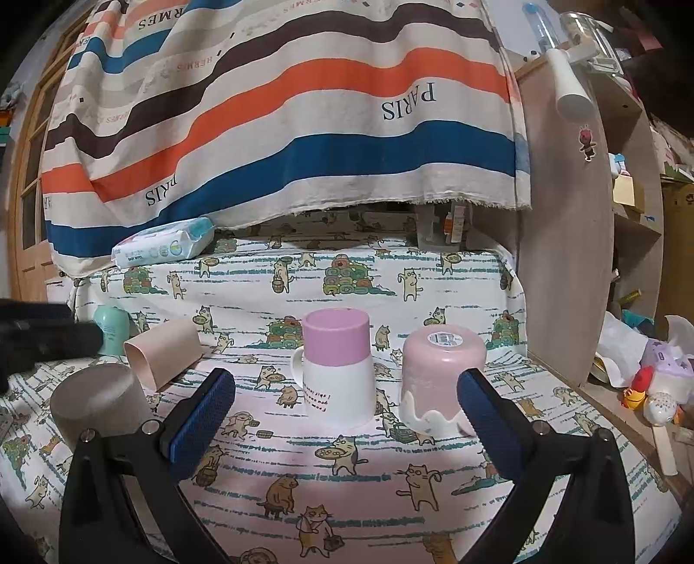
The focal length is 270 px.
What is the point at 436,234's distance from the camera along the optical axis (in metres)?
0.396

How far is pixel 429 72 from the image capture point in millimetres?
275

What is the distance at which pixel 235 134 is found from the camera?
0.372m

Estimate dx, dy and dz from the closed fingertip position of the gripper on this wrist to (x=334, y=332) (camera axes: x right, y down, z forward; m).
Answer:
(-0.011, -0.003, 0.094)

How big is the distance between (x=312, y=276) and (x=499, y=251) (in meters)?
0.328

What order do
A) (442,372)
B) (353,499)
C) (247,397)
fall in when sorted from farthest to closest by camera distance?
(247,397), (442,372), (353,499)

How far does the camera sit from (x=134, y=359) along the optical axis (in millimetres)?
282

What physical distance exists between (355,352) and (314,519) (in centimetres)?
14.7

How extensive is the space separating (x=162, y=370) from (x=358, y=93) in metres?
0.487

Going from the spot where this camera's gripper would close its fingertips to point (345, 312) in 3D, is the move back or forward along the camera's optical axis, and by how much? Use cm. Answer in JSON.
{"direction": "forward", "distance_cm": 13.1}

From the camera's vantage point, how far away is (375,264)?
403 millimetres

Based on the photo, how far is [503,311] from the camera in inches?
16.79

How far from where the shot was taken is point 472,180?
0.313 meters

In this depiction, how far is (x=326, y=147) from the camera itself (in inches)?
13.17

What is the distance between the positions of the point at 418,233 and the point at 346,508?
39.7 cm

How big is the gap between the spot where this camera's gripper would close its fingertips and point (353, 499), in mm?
121

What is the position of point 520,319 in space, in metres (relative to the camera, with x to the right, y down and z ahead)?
(0.304, 0.047, 0.393)

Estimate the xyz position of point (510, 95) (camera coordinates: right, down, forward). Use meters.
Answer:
(0.272, -0.329, 0.288)

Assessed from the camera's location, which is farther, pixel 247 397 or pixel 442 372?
pixel 247 397

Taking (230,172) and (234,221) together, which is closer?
(230,172)

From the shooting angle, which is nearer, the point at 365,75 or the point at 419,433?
the point at 419,433

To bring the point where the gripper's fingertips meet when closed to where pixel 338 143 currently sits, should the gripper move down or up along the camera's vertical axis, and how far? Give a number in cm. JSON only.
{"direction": "up", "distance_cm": 25.0}

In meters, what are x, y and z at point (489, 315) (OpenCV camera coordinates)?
(0.251, 0.039, 0.422)

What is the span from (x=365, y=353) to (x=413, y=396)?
0.202 ft

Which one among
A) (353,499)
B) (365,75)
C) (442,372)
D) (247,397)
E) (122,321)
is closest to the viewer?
(353,499)

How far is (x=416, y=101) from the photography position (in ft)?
1.008

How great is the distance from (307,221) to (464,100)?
1.251 feet
